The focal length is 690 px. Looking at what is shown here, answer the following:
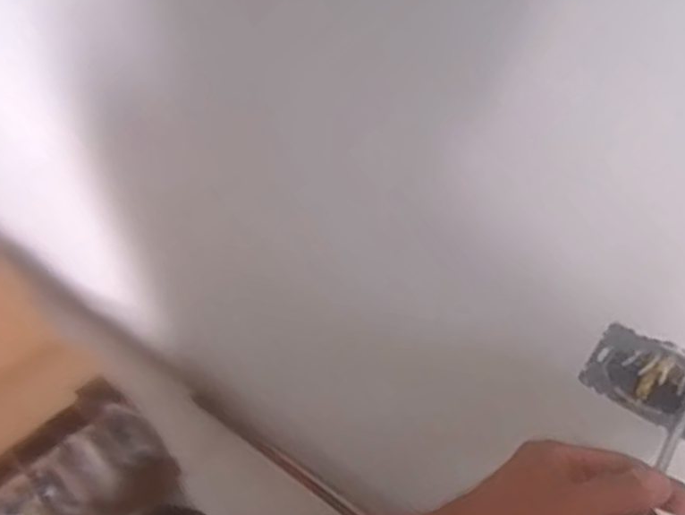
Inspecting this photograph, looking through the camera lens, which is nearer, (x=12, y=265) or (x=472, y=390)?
(x=472, y=390)

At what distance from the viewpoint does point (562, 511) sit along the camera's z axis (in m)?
0.37

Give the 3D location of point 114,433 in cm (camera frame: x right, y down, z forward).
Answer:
(-29.2, 22.5, 86.7)

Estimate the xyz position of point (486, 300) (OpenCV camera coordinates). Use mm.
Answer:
(163, 49, 811)

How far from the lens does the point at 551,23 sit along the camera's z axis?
0.72 meters

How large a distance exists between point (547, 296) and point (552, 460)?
43.6 cm

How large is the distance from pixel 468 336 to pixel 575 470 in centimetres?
43.6

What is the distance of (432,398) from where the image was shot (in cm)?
84.9

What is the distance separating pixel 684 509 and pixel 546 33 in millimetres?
484

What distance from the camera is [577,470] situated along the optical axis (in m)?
0.39

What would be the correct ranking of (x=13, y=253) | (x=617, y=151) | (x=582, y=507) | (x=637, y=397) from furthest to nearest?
1. (x=13, y=253)
2. (x=617, y=151)
3. (x=637, y=397)
4. (x=582, y=507)

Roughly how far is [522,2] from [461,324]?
351 millimetres

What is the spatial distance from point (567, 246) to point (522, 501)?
48.7 cm

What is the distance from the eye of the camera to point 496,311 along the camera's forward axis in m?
0.81

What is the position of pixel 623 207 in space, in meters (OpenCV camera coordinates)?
(0.319, -0.057, 0.826)

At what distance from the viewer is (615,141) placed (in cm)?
79.6

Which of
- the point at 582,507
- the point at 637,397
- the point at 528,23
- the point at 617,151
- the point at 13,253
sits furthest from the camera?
the point at 13,253

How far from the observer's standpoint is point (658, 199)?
82.0 cm

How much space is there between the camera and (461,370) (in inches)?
33.02

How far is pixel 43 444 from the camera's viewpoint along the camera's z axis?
0.84m

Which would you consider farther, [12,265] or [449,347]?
[12,265]

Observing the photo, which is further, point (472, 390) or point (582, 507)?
point (472, 390)

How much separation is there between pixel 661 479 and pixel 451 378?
45.1 cm
